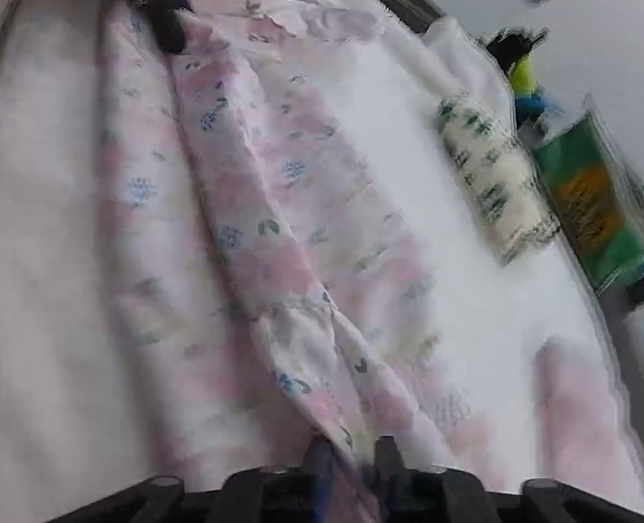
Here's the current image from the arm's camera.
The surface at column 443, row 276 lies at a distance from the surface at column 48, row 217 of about 26.5 cm.
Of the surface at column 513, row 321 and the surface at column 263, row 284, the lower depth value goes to the surface at column 263, row 284.
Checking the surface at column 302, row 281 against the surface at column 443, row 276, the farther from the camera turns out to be the surface at column 443, row 276.
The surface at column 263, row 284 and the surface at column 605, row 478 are 34.8 cm apart.
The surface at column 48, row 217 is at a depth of 16.6 cm.
